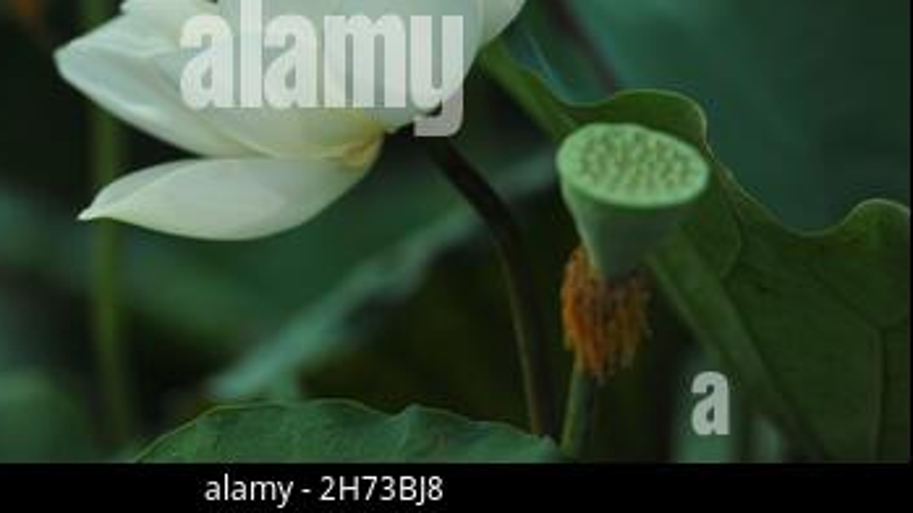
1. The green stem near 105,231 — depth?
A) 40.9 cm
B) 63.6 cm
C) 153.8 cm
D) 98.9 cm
C)
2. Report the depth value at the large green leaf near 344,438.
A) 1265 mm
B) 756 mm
A)
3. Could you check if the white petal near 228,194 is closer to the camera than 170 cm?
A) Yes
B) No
A)
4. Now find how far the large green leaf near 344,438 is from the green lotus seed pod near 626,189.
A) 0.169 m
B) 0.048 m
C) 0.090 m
A)
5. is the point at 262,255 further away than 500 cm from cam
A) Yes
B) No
B)
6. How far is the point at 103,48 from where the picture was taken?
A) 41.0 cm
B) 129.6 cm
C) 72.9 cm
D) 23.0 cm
B)
